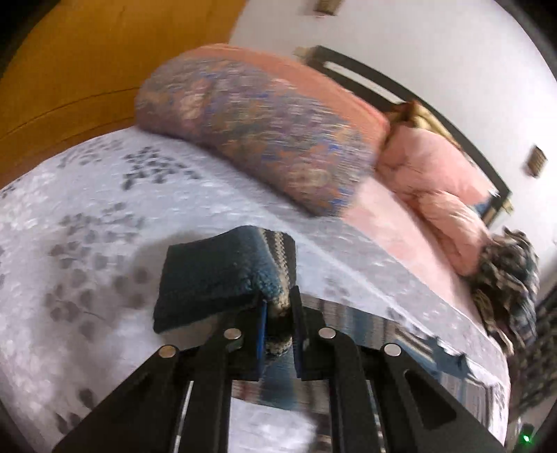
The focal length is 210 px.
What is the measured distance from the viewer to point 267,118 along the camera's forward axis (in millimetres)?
339

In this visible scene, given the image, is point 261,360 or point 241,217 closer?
point 261,360

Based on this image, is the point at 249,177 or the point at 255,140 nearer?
the point at 255,140

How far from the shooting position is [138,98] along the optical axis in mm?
379

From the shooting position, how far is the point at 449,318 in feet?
1.273

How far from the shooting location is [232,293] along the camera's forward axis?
104 mm

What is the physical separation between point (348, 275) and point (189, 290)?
29.6 cm

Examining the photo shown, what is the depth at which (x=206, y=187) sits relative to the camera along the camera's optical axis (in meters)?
0.358

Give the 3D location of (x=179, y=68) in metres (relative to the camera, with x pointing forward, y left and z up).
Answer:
(0.346, 0.231, 0.395)

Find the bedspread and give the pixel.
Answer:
(87, 216)

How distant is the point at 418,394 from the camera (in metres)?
0.043

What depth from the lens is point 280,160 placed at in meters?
0.361

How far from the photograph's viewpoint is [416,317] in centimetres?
34.5

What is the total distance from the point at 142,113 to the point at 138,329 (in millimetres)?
516

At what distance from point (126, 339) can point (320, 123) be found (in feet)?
1.390

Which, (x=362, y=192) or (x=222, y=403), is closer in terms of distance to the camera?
(x=222, y=403)

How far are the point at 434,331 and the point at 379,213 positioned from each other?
37.8 cm

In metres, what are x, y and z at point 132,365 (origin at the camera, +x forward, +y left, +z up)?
(0.143, 0.142, -0.125)
